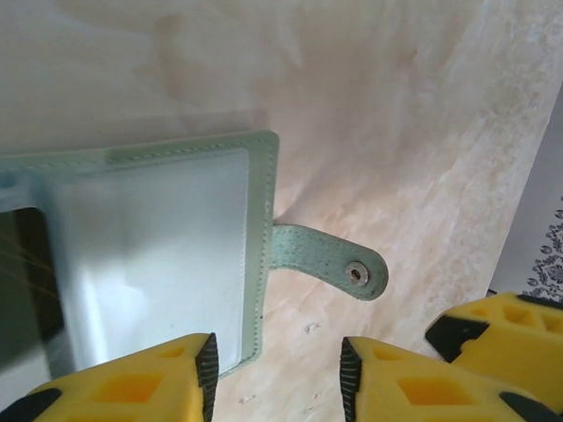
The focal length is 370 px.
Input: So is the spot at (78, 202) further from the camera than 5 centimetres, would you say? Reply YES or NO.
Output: YES.
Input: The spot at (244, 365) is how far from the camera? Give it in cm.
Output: 17.6 centimetres.
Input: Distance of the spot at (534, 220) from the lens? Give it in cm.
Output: 54.8 centimetres.
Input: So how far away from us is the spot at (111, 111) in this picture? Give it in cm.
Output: 9.6 centimetres.
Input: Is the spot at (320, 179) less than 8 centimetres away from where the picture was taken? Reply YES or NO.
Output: NO.
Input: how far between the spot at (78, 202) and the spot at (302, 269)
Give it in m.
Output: 0.094 metres.
